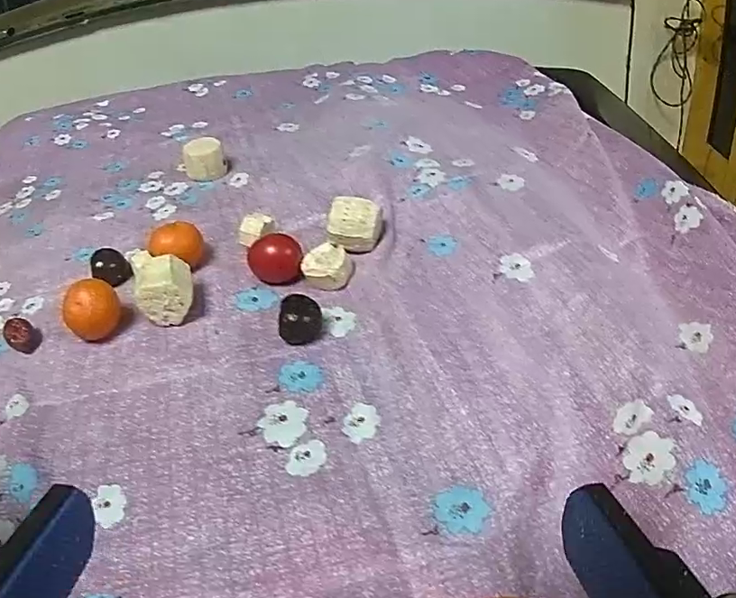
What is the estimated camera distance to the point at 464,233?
34.2 cm

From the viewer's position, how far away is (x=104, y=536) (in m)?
0.188

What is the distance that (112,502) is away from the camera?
7.90 inches

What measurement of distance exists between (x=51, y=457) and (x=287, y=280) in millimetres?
161

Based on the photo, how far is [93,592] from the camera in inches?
6.56

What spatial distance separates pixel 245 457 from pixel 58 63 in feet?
4.893

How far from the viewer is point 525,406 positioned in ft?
0.755

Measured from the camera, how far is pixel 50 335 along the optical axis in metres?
0.290

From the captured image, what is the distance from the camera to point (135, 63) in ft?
4.200

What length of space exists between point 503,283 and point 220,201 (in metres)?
0.225

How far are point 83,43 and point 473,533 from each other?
1524 mm

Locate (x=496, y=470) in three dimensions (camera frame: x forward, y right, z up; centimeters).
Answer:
(20.6, 5.1, -6.6)

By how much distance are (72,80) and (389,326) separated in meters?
1.440

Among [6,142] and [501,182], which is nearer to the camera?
[501,182]

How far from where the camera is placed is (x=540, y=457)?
20.7cm

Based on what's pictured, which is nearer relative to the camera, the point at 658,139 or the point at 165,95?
the point at 658,139

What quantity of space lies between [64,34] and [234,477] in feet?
4.862

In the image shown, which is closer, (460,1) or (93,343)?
(93,343)

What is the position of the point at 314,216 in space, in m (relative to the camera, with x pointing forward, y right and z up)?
(0.373, -0.036, 0.056)

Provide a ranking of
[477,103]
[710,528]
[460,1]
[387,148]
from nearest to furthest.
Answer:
1. [710,528]
2. [387,148]
3. [477,103]
4. [460,1]

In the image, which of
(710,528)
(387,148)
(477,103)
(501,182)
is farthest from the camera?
(477,103)

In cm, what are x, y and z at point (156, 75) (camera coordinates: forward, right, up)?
(130.4, -54.4, 59.8)

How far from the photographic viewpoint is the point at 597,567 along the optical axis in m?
0.090
